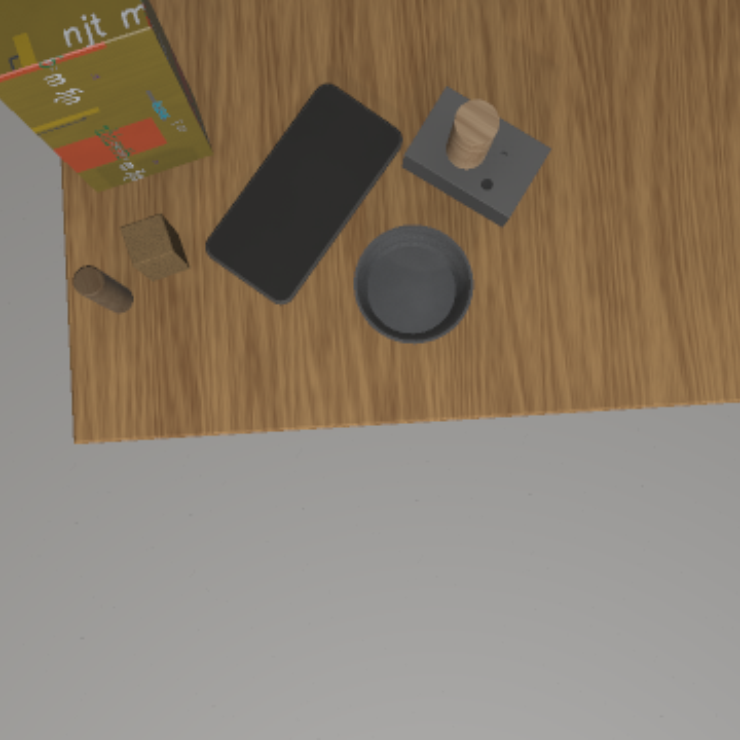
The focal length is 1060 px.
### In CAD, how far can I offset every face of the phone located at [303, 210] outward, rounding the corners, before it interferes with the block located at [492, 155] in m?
0.007 metres

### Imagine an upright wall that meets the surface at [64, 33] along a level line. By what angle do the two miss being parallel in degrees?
90 deg

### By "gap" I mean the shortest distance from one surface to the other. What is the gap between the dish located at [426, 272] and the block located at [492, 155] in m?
0.032 metres

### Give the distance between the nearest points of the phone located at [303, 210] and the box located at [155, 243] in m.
0.015 metres

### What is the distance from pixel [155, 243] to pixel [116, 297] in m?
0.046 metres

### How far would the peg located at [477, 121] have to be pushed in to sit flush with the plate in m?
0.061 metres

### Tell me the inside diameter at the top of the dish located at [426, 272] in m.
0.075 metres

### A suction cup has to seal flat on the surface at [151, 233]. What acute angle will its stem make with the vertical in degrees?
0 deg

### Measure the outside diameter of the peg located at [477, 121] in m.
0.027 metres

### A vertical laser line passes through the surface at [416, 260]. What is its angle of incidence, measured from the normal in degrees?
0 deg

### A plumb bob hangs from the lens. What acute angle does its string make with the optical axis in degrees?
4 deg

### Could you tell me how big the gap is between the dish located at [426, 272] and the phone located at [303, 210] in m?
0.029 metres

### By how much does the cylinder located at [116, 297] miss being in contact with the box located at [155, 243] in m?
0.016 metres

